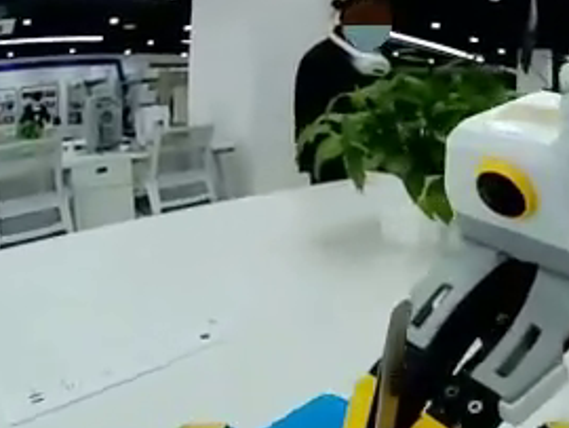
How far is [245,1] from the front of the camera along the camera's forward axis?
123.55 inches

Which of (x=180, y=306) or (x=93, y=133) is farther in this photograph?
(x=93, y=133)

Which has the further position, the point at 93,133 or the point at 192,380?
the point at 93,133

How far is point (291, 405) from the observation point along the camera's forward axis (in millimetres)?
347

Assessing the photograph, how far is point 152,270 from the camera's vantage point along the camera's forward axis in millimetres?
679

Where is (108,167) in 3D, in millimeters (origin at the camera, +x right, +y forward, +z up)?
(-1055, 2491, 273)

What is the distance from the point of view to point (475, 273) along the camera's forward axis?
0.187 meters

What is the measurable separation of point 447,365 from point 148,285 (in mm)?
517

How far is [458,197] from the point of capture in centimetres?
18.1

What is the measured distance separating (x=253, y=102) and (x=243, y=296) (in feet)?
8.927

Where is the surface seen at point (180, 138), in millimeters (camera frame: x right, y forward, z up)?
(-693, 2833, 489)

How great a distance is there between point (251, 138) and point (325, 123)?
7.985 feet

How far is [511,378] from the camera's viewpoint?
144mm

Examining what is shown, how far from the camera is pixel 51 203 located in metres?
2.171

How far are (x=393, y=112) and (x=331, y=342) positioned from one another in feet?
1.333

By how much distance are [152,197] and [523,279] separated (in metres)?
2.732

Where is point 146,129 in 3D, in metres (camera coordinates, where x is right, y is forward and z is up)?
(-1.156, 3.509, 0.684)

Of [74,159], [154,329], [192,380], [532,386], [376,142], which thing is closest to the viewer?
[532,386]

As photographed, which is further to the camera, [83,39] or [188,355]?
[83,39]

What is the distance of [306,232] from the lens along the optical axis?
86.3 cm

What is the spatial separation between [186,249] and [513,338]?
68.5cm

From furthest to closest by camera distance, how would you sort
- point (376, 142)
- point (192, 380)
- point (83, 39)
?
point (83, 39), point (376, 142), point (192, 380)

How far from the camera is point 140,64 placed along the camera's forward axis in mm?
5796
